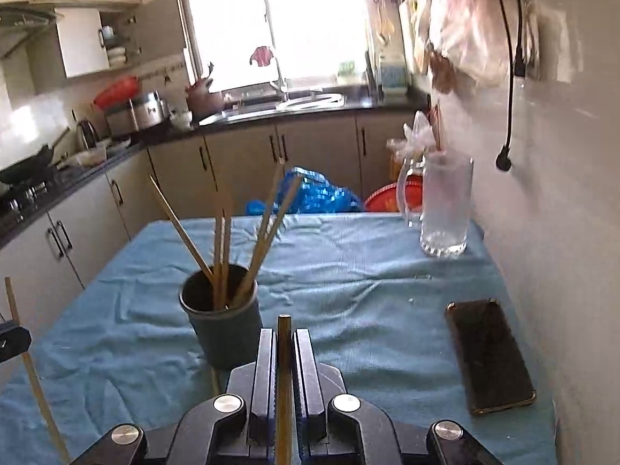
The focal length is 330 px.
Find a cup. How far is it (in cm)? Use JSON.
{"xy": [229, 336], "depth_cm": 32.8}
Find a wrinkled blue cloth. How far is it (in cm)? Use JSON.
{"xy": [357, 280], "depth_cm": 46.3}
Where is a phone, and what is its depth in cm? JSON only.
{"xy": [496, 377], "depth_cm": 27.5}
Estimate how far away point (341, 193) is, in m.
0.870
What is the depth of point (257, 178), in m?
1.606
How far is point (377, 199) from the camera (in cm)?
96.2
